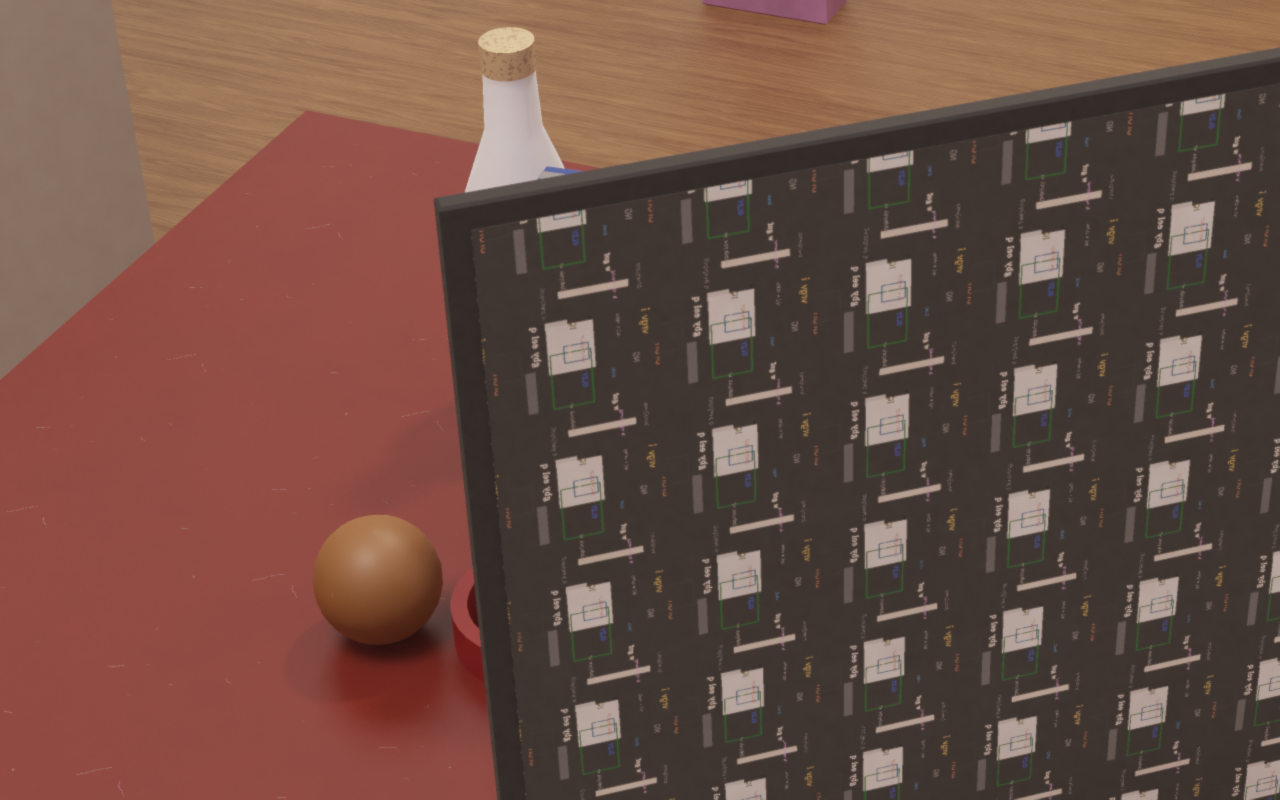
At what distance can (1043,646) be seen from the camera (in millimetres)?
933

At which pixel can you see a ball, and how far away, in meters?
(377,579), 1.296 meters

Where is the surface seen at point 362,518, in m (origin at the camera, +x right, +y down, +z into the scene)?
(-0.142, 0.061, 1.322)

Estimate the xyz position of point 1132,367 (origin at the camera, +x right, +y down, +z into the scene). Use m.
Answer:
(0.166, -0.011, 0.871)

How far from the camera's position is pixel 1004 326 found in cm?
84.7

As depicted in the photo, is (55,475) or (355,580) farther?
(55,475)

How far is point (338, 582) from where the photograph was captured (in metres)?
1.300

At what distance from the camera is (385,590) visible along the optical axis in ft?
4.254

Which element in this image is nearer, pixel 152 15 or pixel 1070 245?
pixel 1070 245

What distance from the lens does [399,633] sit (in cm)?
131.3

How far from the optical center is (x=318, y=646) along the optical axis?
1339mm

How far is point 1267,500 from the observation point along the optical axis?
92.3 centimetres

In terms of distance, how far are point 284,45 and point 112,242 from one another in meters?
0.878

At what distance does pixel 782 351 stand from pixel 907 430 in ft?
0.196

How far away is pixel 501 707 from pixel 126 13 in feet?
10.583

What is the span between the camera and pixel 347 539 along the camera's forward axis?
130.7cm

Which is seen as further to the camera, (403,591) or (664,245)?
(403,591)

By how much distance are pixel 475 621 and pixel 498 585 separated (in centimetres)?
50.3
